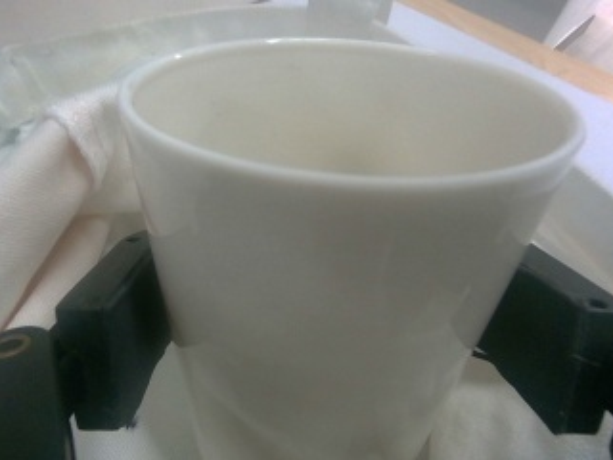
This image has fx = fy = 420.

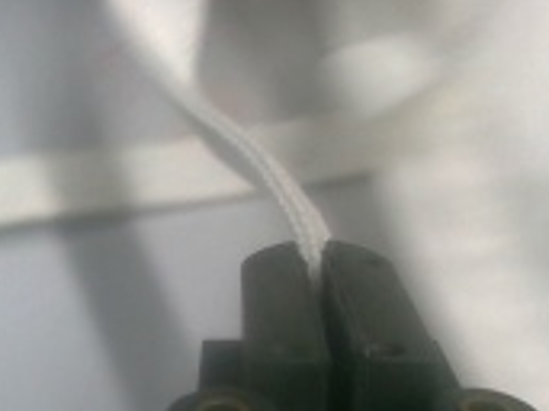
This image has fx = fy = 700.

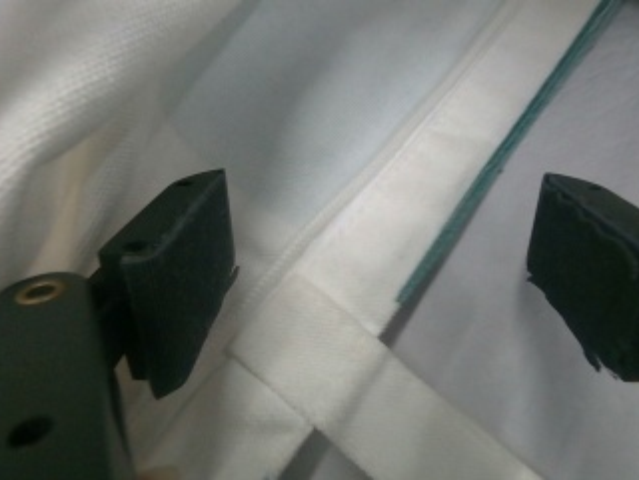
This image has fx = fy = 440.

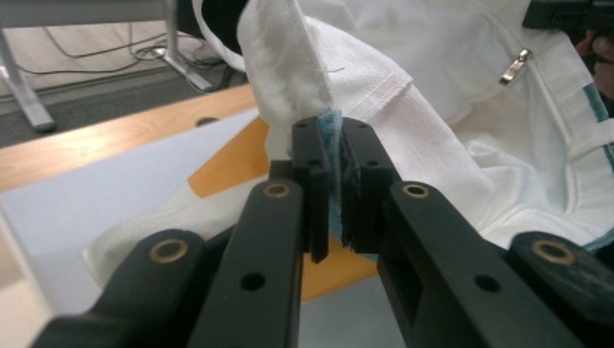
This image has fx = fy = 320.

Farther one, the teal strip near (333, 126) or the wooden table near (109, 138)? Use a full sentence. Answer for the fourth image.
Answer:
Of the teal strip near (333, 126) and the wooden table near (109, 138), the one sitting further away is the wooden table.
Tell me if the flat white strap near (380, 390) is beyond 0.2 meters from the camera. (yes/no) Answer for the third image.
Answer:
no
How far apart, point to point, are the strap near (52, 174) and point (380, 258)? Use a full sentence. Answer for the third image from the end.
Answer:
The actual distance between the strap near (52, 174) and point (380, 258) is close to 0.118 meters.
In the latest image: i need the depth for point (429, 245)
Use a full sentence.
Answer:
The range from the camera to point (429, 245) is 0.062 meters.
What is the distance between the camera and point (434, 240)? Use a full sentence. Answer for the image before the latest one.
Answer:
From the look of it, point (434, 240) is 0.116 meters from the camera.
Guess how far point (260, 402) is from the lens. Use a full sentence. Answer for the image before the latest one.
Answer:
The distance from the camera to point (260, 402) is 0.094 meters.
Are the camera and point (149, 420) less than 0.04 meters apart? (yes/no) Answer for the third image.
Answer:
no
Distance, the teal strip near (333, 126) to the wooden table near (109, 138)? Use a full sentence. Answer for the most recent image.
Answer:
Taking depth into account, the teal strip near (333, 126) and the wooden table near (109, 138) are 0.454 meters apart.
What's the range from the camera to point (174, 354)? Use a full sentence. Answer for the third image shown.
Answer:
The picture puts point (174, 354) at a depth of 0.078 meters.
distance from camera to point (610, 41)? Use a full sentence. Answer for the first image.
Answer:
Seen from the camera, point (610, 41) lies at a depth of 2.004 meters.
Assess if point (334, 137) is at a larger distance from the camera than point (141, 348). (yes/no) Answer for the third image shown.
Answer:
yes
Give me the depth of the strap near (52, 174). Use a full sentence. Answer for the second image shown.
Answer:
Measured from the camera, the strap near (52, 174) is 0.191 meters away.
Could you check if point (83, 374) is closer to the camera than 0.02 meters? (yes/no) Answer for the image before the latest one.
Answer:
no
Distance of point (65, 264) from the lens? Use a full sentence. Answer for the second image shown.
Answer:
Point (65, 264) appears at a camera distance of 0.176 meters.
